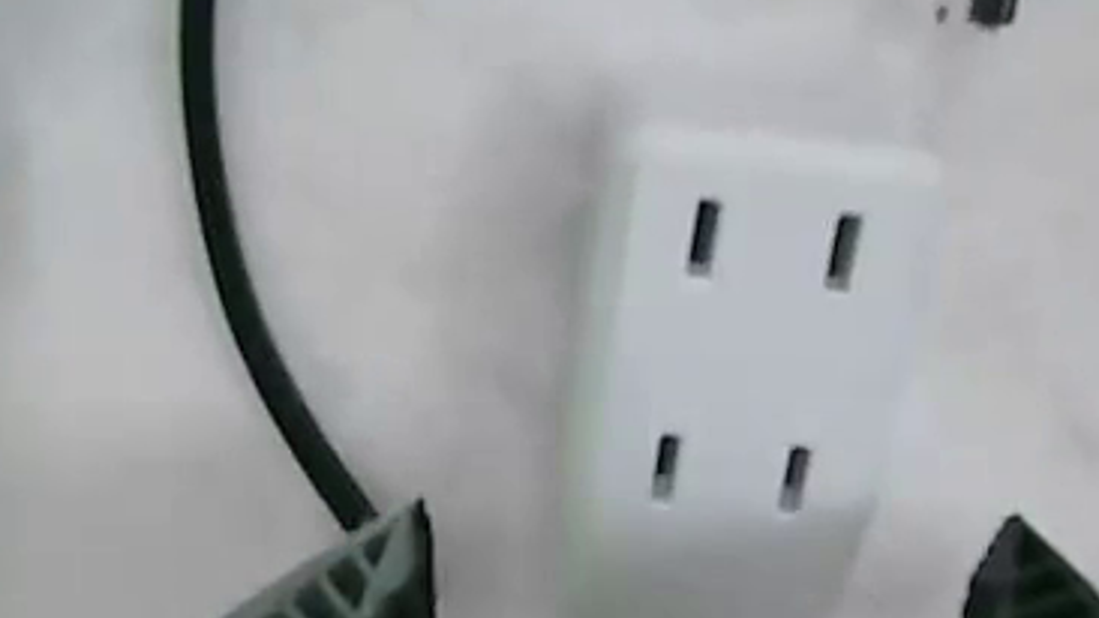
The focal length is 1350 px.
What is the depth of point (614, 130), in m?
0.141
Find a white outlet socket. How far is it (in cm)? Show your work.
Location: (749, 385)
Edges: (571, 376), (896, 415)
Size in the image = sqrt((896 - 571)^2 + (415 - 376)^2) = 327 px
Actual size ≈ 3.5 cm
Depth = focal length * actual size / size in the image = 1350 * 3.5 / 327 = 14.4 cm
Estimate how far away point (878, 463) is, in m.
0.147
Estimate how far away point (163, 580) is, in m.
0.165
